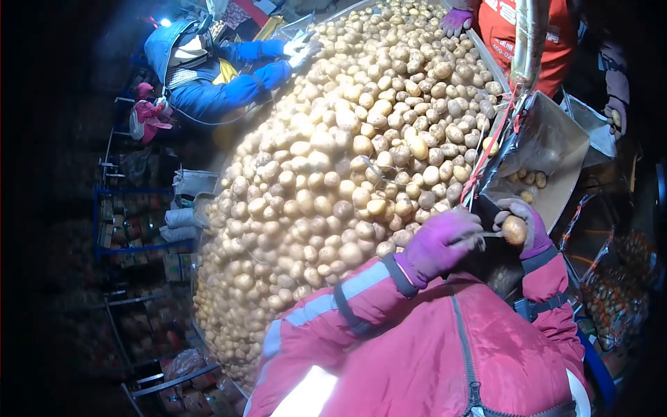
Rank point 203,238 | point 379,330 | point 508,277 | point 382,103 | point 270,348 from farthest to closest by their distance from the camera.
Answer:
point 203,238
point 508,277
point 382,103
point 379,330
point 270,348

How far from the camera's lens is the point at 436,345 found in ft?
0.64

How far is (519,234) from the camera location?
29.2 centimetres

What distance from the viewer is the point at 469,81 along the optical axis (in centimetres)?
47.0

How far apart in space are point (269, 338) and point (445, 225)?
32.0cm

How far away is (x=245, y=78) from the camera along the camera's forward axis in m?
0.55

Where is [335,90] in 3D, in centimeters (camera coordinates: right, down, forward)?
(-2.9, -36.1, 55.4)

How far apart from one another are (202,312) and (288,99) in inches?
39.29

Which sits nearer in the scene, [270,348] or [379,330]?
[270,348]

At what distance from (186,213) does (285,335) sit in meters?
3.06

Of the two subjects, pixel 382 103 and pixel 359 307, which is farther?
pixel 382 103

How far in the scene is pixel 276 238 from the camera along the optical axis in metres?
0.57

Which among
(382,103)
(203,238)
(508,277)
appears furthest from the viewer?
(203,238)

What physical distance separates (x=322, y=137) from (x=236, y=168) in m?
0.31

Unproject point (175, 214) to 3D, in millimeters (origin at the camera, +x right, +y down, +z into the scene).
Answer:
(-2395, 17, 2309)

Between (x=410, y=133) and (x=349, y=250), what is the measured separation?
13.21 inches

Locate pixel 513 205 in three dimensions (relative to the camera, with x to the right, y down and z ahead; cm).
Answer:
(31.5, -1.5, 31.0)

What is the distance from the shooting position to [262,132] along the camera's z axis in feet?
2.00

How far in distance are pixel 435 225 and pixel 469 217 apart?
0.218ft

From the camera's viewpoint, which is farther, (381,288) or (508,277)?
(508,277)

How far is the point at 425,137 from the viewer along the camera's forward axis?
47.9 centimetres

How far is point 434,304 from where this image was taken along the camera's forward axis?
29.5 cm

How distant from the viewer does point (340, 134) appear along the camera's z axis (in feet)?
1.58
